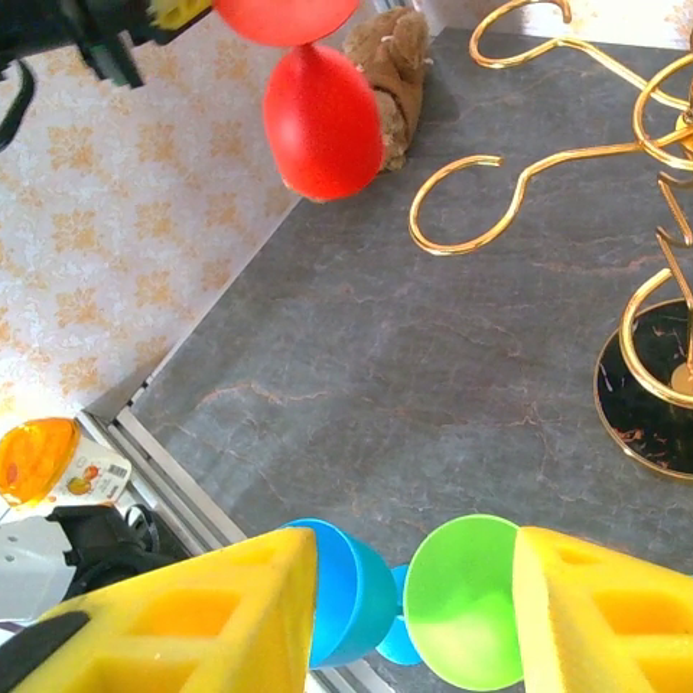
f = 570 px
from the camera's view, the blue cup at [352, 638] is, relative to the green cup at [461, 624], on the left.
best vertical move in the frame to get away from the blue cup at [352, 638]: up
